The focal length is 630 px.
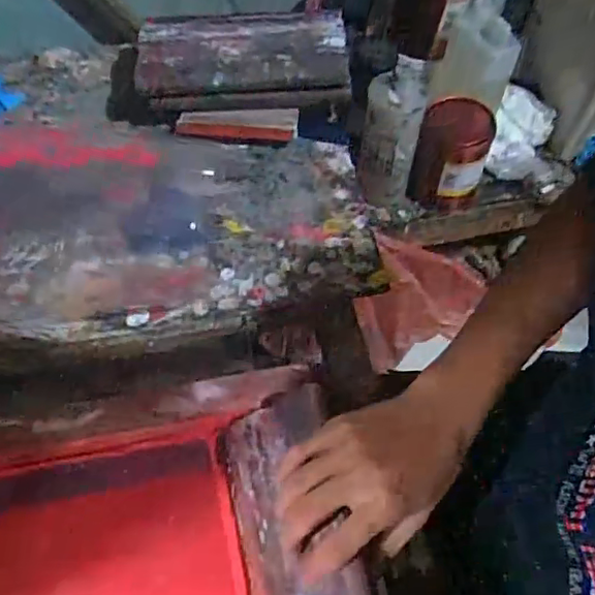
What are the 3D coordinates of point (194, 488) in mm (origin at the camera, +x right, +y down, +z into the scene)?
(-82, 151, 503)

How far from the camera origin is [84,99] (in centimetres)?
69.3

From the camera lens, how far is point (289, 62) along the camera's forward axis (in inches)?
24.28

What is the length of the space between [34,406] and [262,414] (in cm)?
22.9

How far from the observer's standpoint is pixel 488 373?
44.7 cm

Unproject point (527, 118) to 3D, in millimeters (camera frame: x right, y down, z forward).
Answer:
(339, -264, 919)

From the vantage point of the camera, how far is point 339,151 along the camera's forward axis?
0.651m

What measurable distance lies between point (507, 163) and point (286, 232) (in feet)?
1.538

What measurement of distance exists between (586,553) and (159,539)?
303mm

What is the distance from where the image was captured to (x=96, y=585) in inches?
18.66

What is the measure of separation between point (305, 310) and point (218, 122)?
223mm

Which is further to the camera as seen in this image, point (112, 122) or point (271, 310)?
point (112, 122)

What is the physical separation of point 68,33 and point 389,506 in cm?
91.9

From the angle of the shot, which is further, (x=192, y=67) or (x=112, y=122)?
(x=112, y=122)

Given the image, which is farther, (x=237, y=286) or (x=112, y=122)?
(x=112, y=122)

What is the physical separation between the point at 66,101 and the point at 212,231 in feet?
0.808

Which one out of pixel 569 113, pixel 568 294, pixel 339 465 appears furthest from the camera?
pixel 569 113

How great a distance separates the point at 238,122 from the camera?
650 millimetres

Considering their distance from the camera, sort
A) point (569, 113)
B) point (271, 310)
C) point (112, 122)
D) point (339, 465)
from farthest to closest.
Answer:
point (569, 113) > point (112, 122) > point (271, 310) > point (339, 465)

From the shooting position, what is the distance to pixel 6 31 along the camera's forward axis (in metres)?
0.987

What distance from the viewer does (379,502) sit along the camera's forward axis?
393mm

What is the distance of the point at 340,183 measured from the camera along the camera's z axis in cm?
63.6

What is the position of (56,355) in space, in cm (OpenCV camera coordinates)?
(-21.4, 5.2, 56.1)
